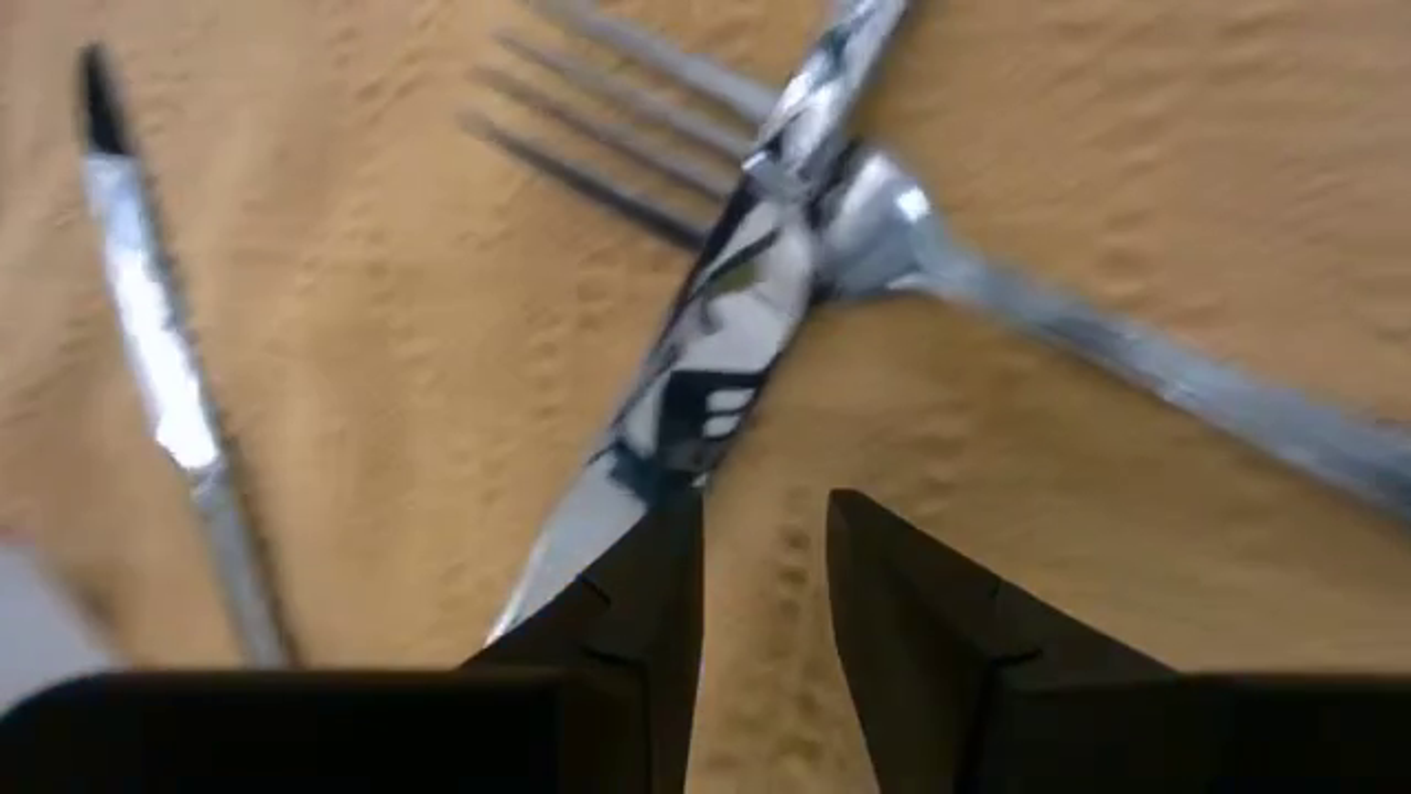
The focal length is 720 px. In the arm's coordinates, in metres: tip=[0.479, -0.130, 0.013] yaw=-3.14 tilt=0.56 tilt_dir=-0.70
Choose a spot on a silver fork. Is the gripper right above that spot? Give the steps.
Silver fork: at (889, 252)
Spot straight below the gripper: (785, 512)
Error right in the image ≈ 0.017 m
Error up in the image ≈ 0.040 m
Image right, in the arm's axes = (cos(yaw), sin(yaw)) = (cos(-3.14), sin(-3.14)) = (-1.000, -0.002)
Image up, in the arm's axes = (-sin(yaw), cos(yaw)) = (0.002, -1.000)
Move = error right × image right + error up × image up = 0.017 × (-1.000, -0.002) + 0.040 × (0.002, -1.000) = (-0.017, -0.040) m
New position = tip + move = (0.479, -0.130) + (-0.017, -0.040) = (0.462, -0.170) m
Length of the move = √((-0.017)² + (-0.040)²) = 0.043 m
Lined up (within 0.02 m)? 0.043 ≥ 0.02, so no
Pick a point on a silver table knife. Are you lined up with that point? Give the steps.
Silver table knife: at (139, 274)
Spot straight below the gripper: (785, 512)
Error right in the image ≈ -0.157 m
Error up in the image ≈ 0.046 m
Image right, in the arm's axes = (cos(yaw), sin(yaw)) = (cos(-3.14), sin(-3.14)) = (-1.000, -0.002)
Image up, in the arm's axes = (-sin(yaw), cos(yaw)) = (0.002, -1.000)
Move = error right × image right + error up × image up = -0.157 × (-1.000, -0.002) + 0.046 × (0.002, -1.000) = (0.157, -0.046) m
New position = tip + move = (0.479, -0.130) + (0.157, -0.046) = (0.636, -0.176) m
Length of the move = √(0.157² + (-0.046)²) = 0.164 m
Lined up (within 0.02 m)? 0.164 ≥ 0.02, so no
